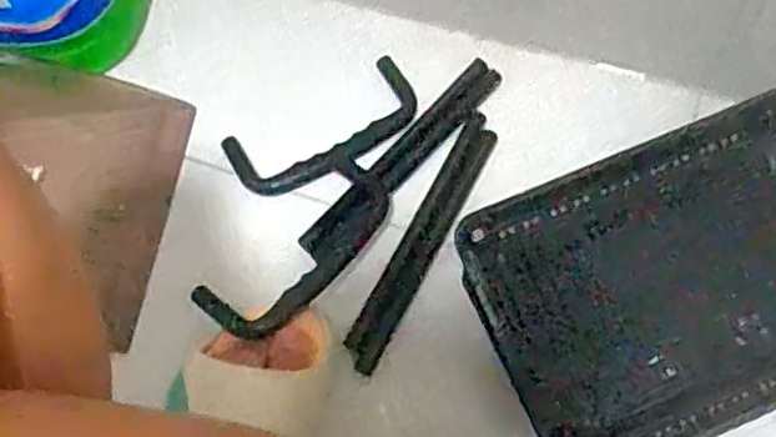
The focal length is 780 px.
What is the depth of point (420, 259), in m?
0.724
